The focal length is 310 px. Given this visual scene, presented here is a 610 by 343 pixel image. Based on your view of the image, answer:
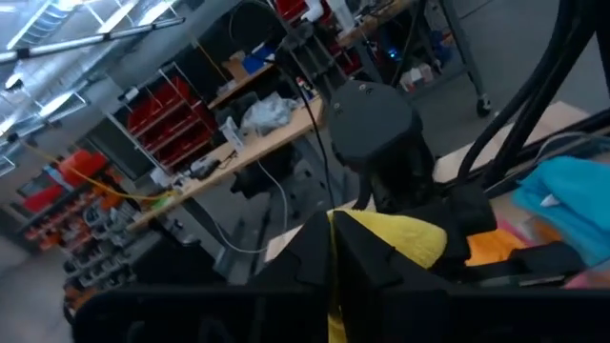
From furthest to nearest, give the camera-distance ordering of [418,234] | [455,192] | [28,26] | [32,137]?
[32,137]
[28,26]
[455,192]
[418,234]

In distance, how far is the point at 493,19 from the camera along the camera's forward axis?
3437 mm

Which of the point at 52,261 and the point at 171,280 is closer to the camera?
the point at 171,280

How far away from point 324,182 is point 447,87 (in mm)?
1459

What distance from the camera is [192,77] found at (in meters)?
4.71

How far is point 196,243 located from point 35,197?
1.51m

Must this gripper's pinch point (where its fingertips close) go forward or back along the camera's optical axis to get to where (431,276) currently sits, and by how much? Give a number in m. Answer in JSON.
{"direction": "back", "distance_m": 0.048}

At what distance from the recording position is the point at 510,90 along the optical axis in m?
2.28

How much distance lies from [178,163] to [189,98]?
3.383 feet

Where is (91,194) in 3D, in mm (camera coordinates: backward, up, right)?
(-2503, -167, -1764)

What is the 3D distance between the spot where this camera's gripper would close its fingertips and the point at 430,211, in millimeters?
103

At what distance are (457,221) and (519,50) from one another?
10.454 ft

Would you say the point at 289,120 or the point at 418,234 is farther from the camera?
the point at 289,120

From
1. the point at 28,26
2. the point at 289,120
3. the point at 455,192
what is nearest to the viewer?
the point at 455,192

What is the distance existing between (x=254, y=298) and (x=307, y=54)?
39.1cm

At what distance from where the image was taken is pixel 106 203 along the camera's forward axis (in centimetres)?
251.3

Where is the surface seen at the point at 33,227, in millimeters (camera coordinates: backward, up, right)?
(-2659, -460, -2383)

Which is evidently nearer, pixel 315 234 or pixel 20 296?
pixel 315 234

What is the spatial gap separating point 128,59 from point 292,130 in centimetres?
411.6

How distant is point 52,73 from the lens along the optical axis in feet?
14.10

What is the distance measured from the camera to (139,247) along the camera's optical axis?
2.27 metres

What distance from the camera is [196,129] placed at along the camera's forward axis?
4.73 meters

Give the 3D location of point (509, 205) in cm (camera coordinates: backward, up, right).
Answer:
(-51.0, -5.1, 33.7)

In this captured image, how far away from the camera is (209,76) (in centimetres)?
473.4

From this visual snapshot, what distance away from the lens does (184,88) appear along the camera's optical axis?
4.64 m

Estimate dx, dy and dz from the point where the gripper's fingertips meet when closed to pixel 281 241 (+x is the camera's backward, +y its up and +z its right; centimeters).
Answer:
(-73.8, -16.5, -8.0)

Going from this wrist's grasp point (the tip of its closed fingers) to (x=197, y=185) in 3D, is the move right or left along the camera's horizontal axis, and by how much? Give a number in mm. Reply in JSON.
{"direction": "left", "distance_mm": 811}
